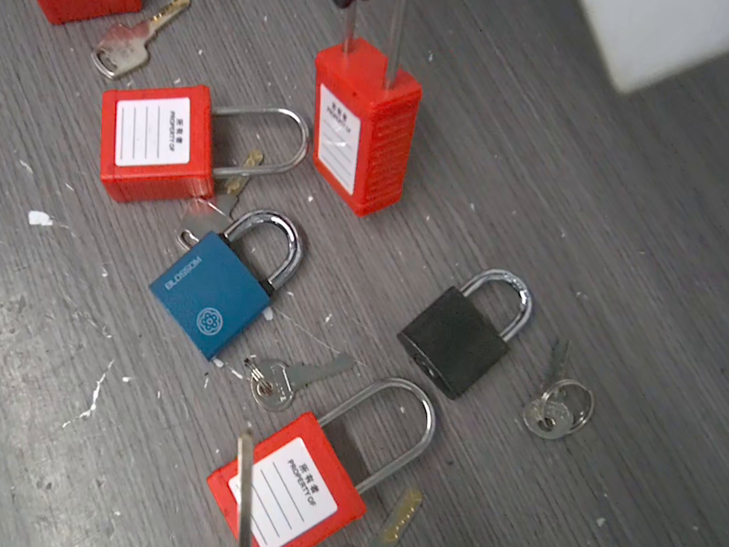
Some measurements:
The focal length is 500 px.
Point (552, 123) has a depth from the camera of ten inches.
As far as I can tell, point (132, 27) is nine inches from the camera.
In the real scene, point (53, 170) and point (132, 27) are separated by three inches, point to point.
